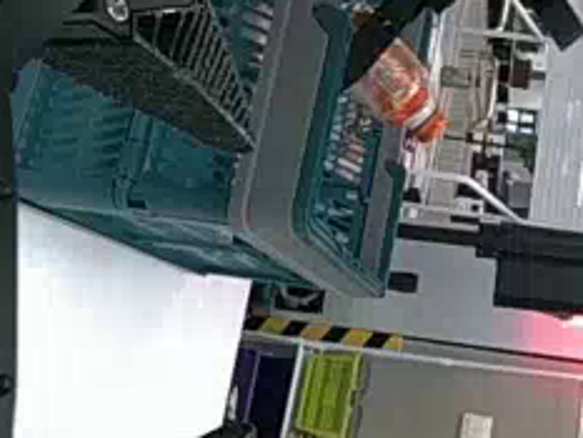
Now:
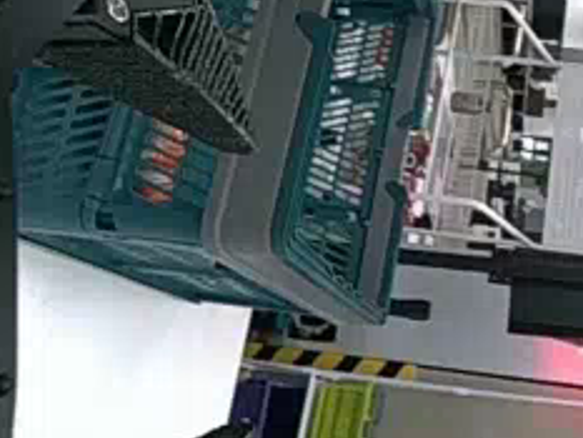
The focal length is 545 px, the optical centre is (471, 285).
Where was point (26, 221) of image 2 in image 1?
[58, 198]
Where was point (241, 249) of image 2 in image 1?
[263, 227]
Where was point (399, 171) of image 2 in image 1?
[397, 151]
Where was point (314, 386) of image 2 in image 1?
[302, 356]
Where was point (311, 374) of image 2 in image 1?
[299, 344]
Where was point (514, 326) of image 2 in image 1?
[500, 299]
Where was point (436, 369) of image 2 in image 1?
[421, 340]
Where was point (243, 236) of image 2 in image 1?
[265, 215]
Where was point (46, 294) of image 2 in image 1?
[65, 268]
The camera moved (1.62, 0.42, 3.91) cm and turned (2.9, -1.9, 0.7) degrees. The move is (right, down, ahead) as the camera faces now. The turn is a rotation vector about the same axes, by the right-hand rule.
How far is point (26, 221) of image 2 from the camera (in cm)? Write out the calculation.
In image 1: (58, 198)
Lens distortion: too large to triangulate
Depth by eye ≈ 38.7 cm
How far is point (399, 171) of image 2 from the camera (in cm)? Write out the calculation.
In image 1: (397, 151)
Lens distortion: small
With the camera's turn undone = (397, 151) rotated by (-2.9, 1.9, -0.7) degrees = (415, 181)
Shift in x = 415 - 399 = 16 px
Pixels from centre = 415 - 471 = -56 px
Depth = (focal length * move right - pixels from centre * move ahead) / shift = (545 * 1.62 - (-56) * 3.91) / 16 = (882.9 - (-218.96)) / 16 = 1101.86 / 16 = 68.9 cm
